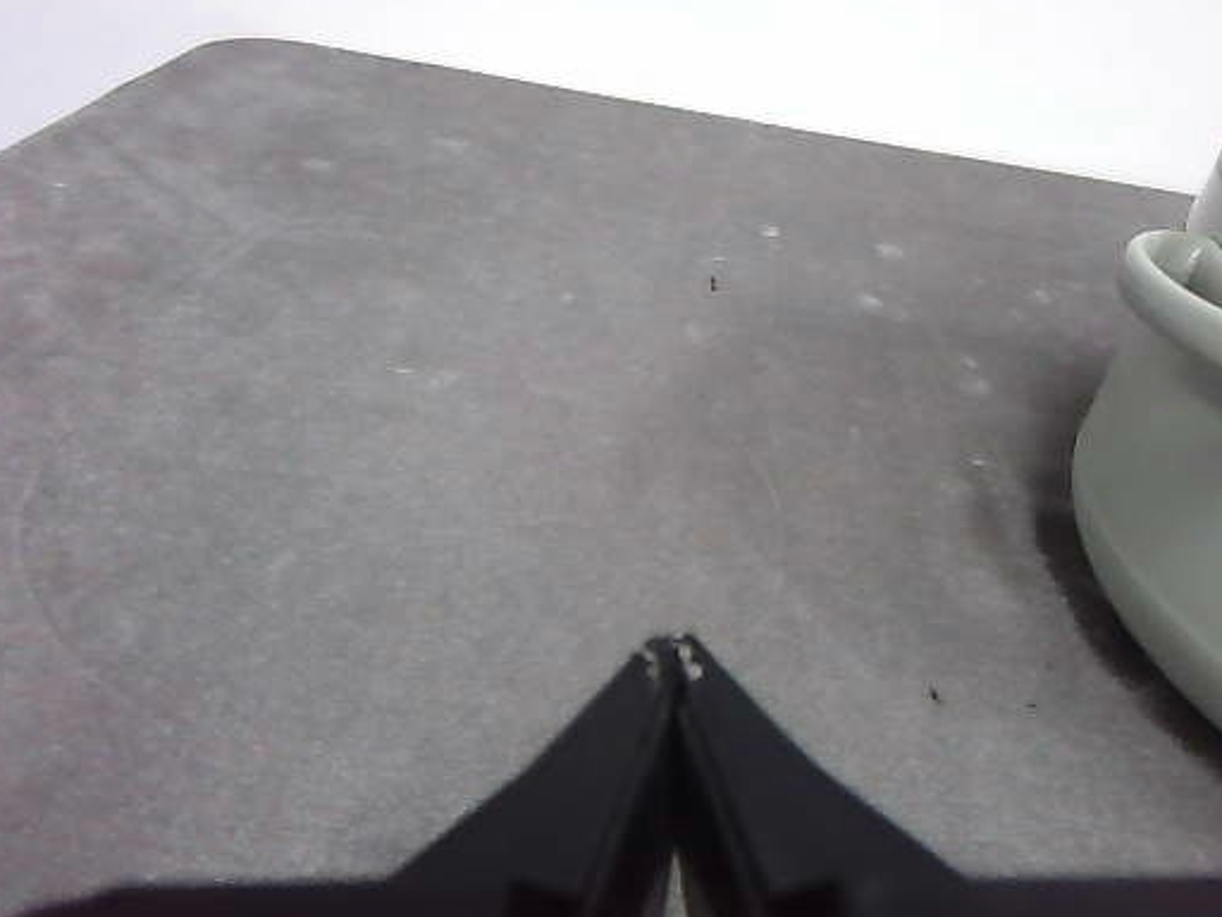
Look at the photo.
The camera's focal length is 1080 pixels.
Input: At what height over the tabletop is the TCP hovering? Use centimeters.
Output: 12
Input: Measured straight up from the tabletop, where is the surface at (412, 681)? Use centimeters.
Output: 0
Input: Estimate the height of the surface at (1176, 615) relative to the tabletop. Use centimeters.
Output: 3
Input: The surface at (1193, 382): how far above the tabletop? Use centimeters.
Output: 9
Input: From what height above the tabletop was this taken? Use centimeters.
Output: 21
